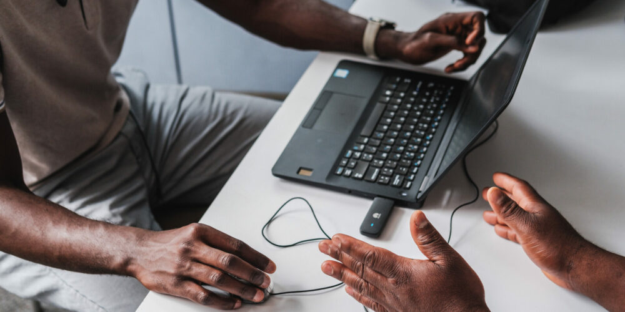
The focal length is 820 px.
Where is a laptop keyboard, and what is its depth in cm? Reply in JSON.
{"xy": [397, 133], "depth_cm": 124.7}
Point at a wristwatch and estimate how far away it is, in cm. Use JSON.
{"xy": [373, 35], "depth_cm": 143.4}
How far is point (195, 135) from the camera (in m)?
1.547
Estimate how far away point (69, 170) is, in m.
1.382
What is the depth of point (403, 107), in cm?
130.5
